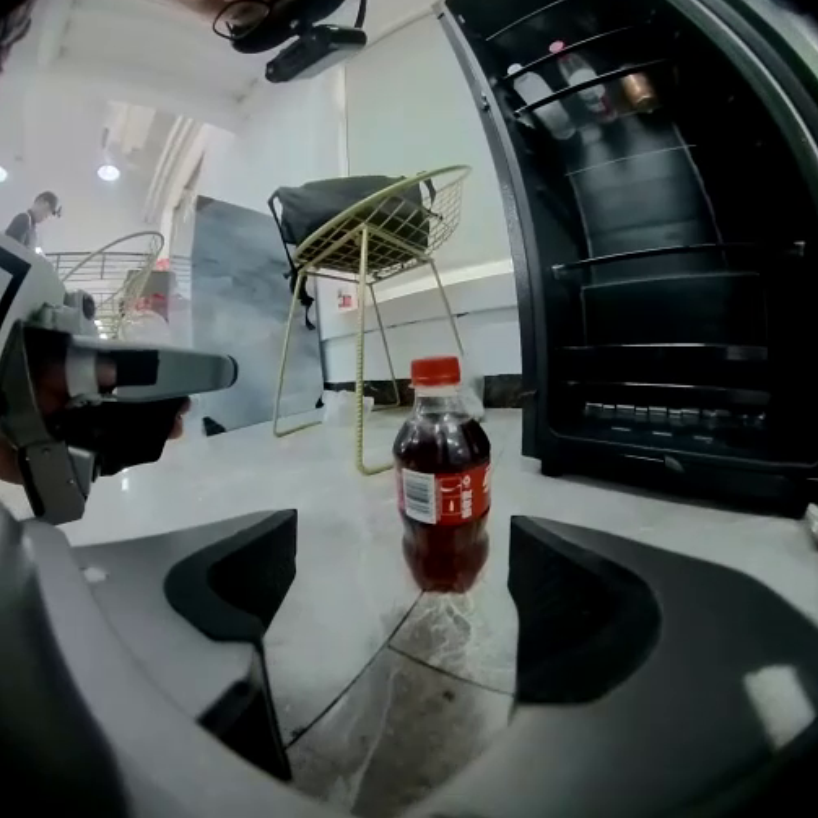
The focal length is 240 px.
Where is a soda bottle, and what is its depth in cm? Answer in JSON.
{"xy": [441, 449], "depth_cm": 12.8}
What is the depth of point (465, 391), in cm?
62.0
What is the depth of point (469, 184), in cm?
80.4
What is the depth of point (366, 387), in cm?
99.5
